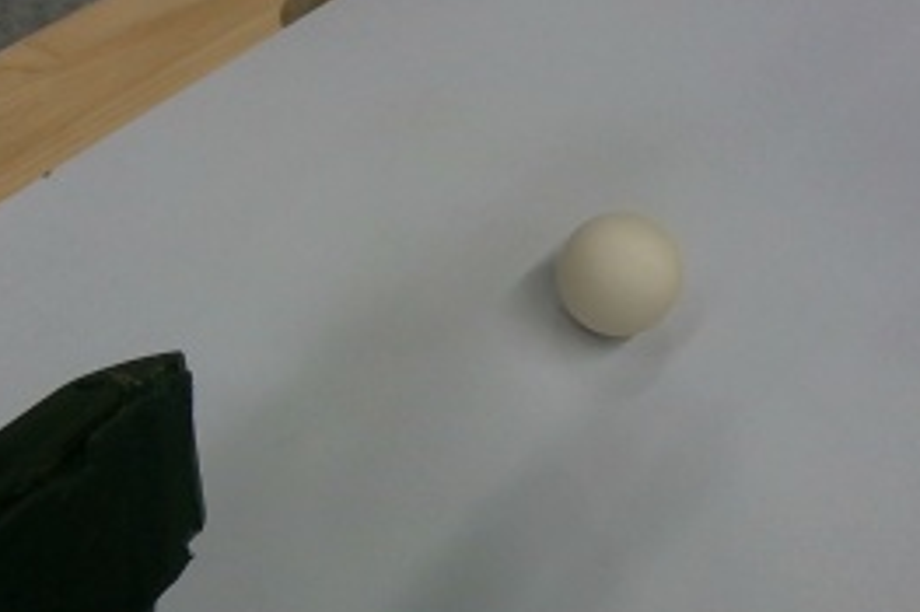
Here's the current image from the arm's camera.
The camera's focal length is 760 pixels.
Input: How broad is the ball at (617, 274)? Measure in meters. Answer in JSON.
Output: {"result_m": 0.041}
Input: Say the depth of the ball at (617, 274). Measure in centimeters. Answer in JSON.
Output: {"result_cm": 23.2}
